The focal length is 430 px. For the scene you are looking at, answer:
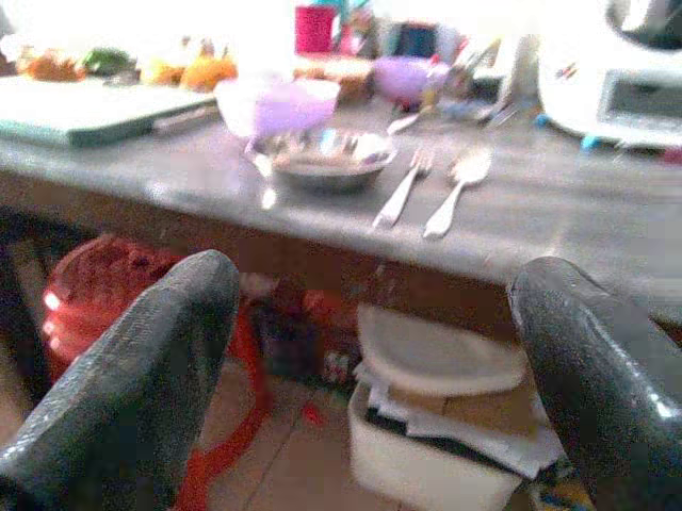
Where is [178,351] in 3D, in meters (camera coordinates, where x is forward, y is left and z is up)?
(0.068, 0.025, -0.016)

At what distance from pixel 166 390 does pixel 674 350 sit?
75 mm

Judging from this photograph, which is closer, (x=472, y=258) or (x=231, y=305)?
(x=231, y=305)

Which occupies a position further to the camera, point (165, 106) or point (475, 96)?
point (475, 96)

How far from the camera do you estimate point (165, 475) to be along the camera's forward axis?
0.067 meters

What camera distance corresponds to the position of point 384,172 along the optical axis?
0.447 metres

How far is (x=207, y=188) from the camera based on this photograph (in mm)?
396

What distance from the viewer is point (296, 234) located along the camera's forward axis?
35.8cm

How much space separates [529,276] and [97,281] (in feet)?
2.488

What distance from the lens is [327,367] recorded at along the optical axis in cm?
109.4

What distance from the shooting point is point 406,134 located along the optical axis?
0.608 m

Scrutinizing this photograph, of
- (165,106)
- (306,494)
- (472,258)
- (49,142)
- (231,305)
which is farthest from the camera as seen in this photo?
(306,494)

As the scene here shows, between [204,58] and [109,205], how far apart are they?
0.469 meters

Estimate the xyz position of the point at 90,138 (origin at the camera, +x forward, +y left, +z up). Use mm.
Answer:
(483, 278, 122)

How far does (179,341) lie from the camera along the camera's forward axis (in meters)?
0.068

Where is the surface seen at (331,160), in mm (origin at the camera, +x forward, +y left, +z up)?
(456, 7, 93)

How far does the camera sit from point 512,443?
27.79 inches

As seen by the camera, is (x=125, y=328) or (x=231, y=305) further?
(x=231, y=305)

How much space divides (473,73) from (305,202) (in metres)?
0.587

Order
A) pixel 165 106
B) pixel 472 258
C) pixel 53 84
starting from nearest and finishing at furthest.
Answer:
pixel 472 258
pixel 165 106
pixel 53 84

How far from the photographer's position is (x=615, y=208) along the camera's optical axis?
0.400 m

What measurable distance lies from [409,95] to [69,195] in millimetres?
560
